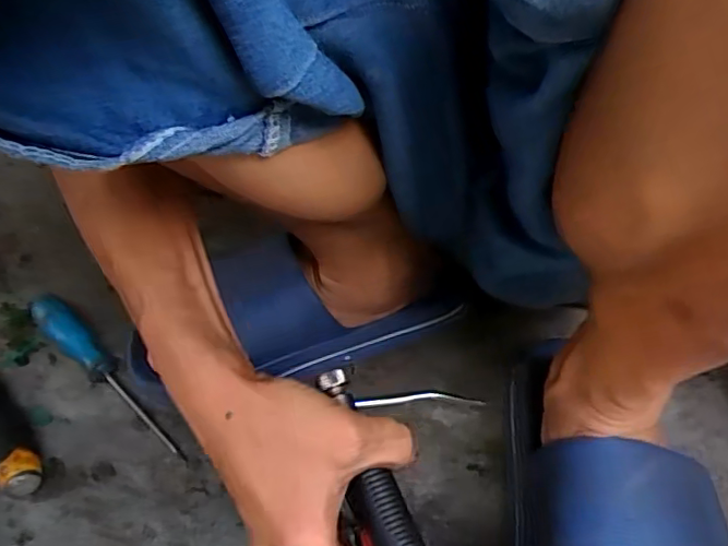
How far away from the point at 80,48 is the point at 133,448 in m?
0.342

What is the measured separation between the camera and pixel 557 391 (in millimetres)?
368

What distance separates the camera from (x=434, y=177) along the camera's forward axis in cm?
31.8

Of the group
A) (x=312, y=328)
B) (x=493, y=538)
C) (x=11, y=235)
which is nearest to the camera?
(x=493, y=538)

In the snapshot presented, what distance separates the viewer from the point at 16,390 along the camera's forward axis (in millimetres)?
450

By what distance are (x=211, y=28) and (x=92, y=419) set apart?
0.373 meters

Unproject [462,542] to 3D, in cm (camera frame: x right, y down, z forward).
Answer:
(6.4, 17.7, 40.8)

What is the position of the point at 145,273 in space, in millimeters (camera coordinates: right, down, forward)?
(-116, 0, 322)

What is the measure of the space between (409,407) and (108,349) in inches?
9.62

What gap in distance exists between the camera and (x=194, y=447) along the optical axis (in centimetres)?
43.2

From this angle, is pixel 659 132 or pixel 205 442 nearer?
pixel 659 132

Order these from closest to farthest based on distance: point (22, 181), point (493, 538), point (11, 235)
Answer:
point (493, 538) → point (11, 235) → point (22, 181)

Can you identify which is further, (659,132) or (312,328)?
(312,328)

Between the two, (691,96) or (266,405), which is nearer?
(691,96)

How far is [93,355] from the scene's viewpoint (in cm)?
47.5

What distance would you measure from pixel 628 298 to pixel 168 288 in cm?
22.4

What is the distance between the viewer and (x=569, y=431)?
354 millimetres

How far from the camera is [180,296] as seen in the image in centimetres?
32.9

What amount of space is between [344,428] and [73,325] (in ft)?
0.925

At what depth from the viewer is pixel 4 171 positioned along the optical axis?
0.671 metres

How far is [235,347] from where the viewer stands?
0.338 metres

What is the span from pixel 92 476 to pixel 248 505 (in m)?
0.170

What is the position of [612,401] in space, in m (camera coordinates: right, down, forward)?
(0.127, 0.066, 0.322)
